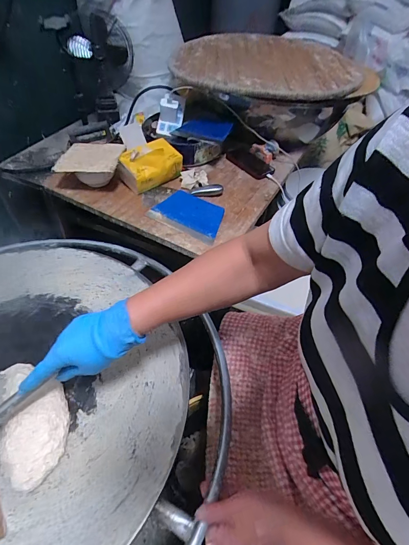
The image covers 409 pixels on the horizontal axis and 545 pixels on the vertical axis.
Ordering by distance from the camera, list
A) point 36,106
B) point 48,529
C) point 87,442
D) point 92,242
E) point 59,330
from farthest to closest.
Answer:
point 36,106
point 92,242
point 59,330
point 87,442
point 48,529

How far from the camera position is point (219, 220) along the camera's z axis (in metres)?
0.754

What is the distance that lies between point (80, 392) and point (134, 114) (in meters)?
0.940

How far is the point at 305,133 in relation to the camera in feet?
3.281

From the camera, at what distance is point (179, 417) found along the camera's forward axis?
450mm

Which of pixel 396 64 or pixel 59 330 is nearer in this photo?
pixel 59 330

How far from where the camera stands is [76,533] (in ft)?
1.182

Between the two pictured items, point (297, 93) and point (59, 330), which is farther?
point (297, 93)

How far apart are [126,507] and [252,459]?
253 mm

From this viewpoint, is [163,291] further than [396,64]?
No

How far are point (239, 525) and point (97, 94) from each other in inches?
48.50

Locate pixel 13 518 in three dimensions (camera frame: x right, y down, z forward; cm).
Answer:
(-23.0, 29.6, 36.6)

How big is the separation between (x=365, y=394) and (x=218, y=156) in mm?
847

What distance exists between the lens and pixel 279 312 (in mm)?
770

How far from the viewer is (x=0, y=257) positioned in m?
0.627

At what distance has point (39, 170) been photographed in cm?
93.5

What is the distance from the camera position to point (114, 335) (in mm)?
376

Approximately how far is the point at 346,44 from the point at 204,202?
1.488 m

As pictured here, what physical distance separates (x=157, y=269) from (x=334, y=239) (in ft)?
1.563

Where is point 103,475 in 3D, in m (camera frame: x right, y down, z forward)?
(-0.133, 0.267, 0.400)

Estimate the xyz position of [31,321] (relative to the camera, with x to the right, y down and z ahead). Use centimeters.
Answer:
(-30.7, 8.7, 53.9)

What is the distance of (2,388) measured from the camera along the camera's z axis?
1.524ft

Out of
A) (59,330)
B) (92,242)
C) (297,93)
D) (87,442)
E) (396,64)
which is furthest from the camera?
(396,64)
